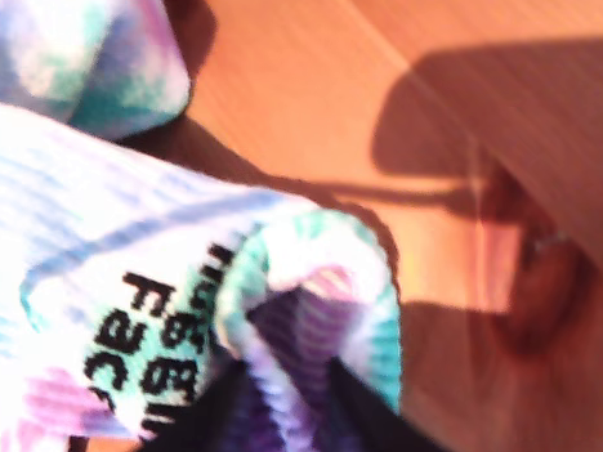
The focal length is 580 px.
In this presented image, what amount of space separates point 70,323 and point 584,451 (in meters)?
0.105

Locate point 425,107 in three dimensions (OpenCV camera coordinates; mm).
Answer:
(29, -28, 139)

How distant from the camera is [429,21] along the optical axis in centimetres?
14.1

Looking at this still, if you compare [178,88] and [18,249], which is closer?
[18,249]

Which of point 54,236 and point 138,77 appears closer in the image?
point 54,236

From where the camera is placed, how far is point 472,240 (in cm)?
13.2

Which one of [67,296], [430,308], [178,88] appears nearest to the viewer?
[67,296]

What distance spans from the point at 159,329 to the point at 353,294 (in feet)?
0.132

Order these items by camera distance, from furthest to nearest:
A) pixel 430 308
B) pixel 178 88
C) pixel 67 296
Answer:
pixel 178 88 > pixel 430 308 > pixel 67 296

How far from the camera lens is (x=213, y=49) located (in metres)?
0.168

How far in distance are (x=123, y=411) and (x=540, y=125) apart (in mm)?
104

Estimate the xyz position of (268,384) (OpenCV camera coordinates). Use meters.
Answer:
(-0.006, 0.029, 0.106)

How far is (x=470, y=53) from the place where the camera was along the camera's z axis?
0.136 m

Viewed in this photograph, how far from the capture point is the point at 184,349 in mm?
112

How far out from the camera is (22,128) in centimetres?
11.6

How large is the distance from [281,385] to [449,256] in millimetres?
51

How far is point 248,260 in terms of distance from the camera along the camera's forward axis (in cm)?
11.4

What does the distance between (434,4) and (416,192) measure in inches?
1.73

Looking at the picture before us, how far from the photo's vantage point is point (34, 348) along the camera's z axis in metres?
0.118

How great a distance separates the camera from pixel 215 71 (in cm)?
16.7

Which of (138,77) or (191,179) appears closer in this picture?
(191,179)

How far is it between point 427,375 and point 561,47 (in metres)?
0.076

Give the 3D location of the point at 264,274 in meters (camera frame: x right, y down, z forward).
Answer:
(-0.007, 0.010, 0.116)
